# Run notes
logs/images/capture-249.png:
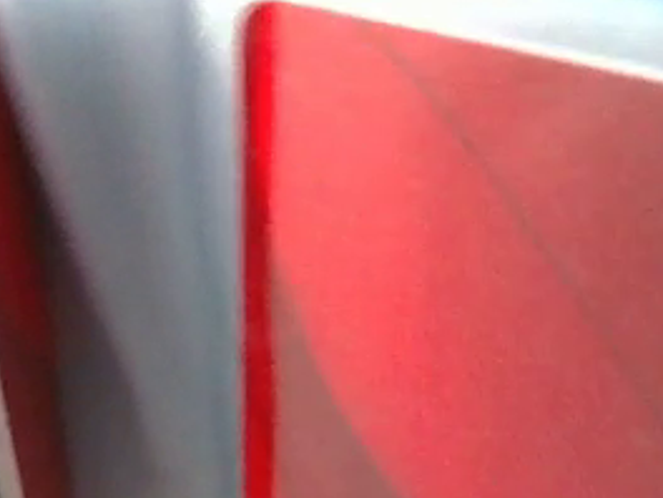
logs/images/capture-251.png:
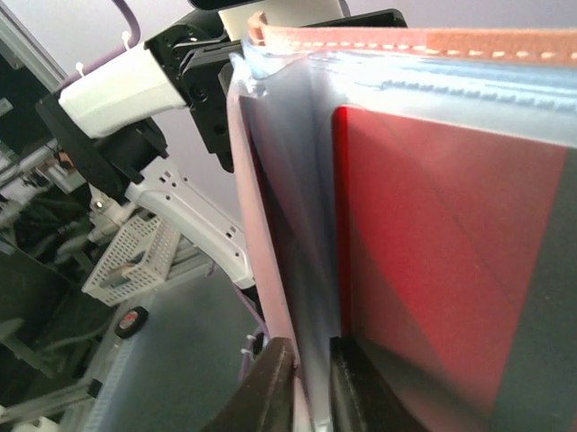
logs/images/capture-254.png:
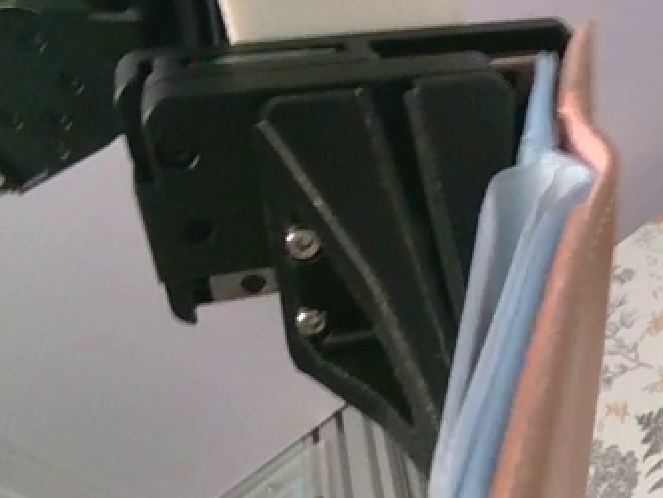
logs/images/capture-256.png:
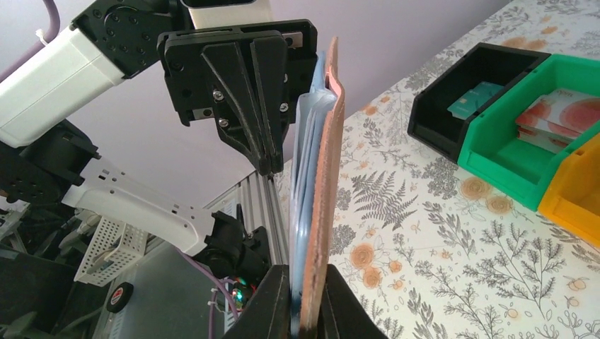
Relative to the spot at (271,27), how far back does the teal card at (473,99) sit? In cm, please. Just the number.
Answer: 31.4
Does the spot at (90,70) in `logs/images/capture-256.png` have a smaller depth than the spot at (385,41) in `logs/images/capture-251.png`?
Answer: no
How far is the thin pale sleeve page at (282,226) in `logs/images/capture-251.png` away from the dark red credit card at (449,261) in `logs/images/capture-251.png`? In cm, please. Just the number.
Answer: 3.9
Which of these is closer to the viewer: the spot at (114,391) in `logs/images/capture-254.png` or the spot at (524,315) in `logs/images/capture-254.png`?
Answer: spot at (524,315) in `logs/images/capture-254.png`
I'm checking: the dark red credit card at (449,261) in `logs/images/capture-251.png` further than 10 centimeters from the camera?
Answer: no
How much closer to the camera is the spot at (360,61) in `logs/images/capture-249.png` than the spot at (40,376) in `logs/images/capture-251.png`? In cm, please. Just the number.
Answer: 184.3
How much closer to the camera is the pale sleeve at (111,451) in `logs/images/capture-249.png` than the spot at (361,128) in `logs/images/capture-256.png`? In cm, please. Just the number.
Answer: 57.5
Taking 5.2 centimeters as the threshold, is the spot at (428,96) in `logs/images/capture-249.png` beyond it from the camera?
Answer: yes
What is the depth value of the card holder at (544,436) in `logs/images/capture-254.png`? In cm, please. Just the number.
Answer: 8.5
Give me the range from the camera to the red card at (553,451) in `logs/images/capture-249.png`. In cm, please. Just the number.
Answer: 8.3
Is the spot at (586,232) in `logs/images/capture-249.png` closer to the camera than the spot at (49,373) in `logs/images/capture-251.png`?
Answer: yes
